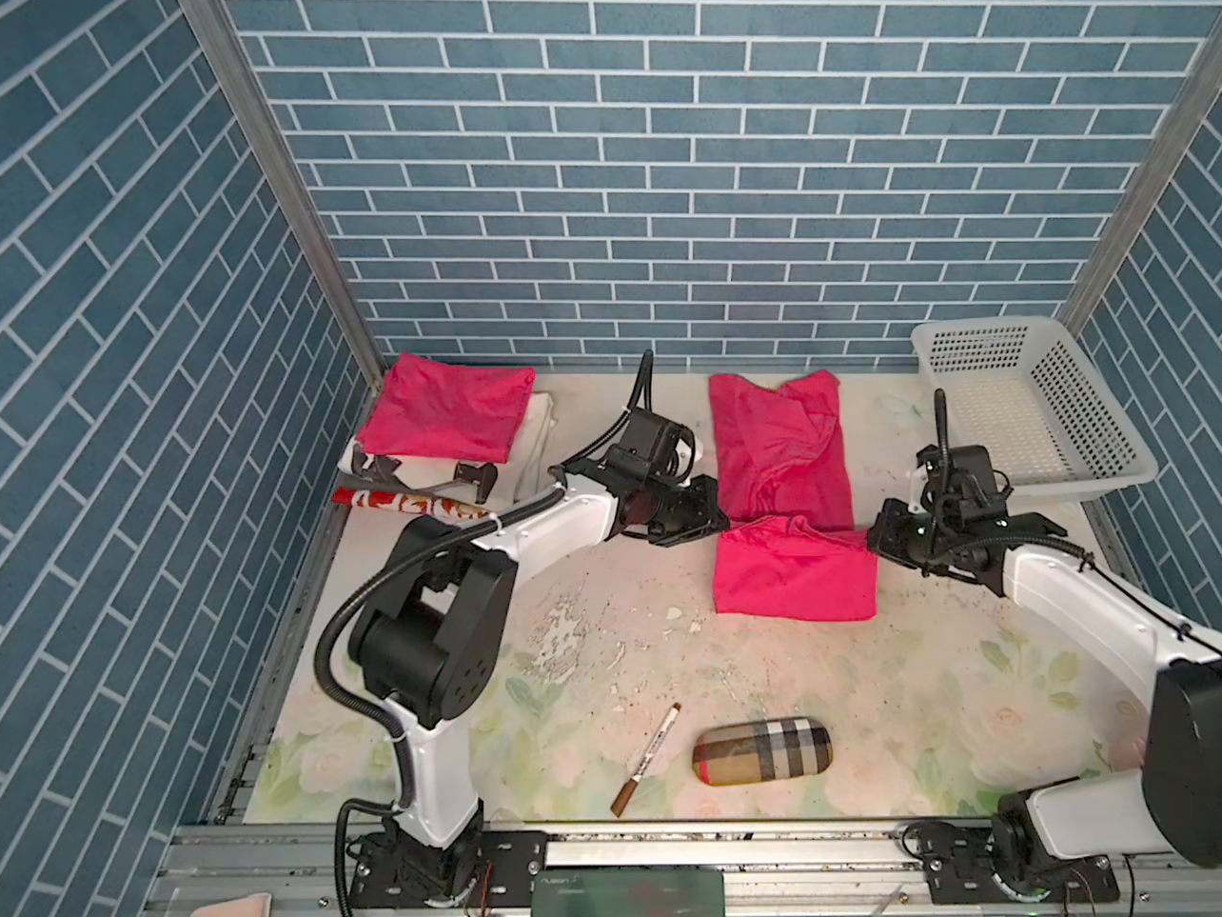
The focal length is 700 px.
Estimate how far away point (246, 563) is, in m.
0.900
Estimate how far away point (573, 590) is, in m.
0.967
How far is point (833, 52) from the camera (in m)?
0.861
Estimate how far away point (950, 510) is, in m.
0.710
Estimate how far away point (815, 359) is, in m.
1.254
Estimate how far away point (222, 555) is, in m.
0.855
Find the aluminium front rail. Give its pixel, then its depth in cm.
(215, 907), 70.2 cm
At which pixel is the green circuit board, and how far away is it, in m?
(586, 910), 0.711 m
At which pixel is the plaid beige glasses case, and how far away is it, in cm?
(775, 748), 80.0 cm
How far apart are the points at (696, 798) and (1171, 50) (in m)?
1.071
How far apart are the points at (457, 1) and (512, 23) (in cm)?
6.6
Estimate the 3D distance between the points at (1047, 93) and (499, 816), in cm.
110.7
